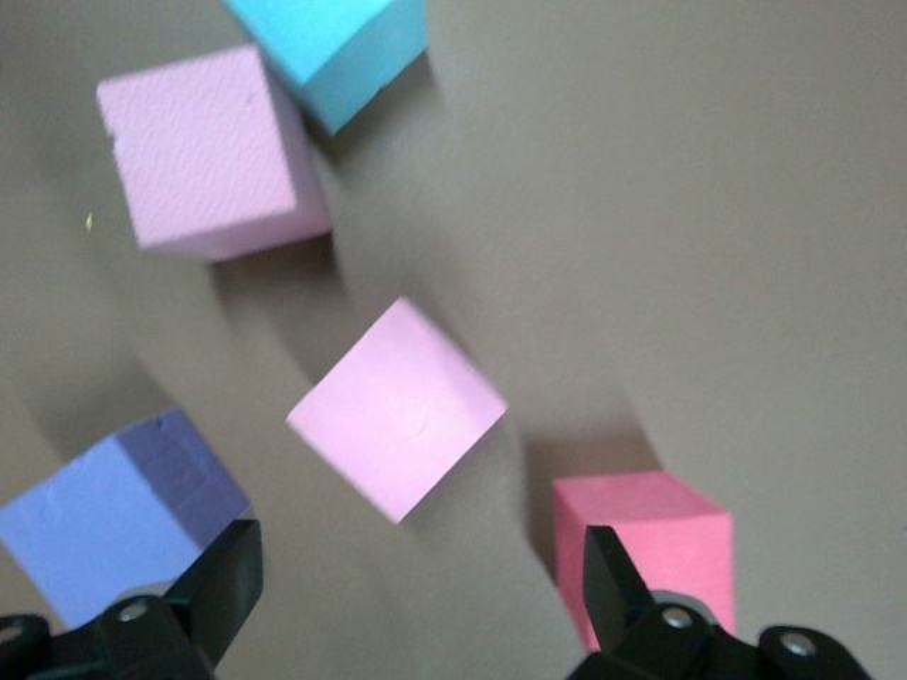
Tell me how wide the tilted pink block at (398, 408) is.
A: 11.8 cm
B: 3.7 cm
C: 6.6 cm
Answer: C
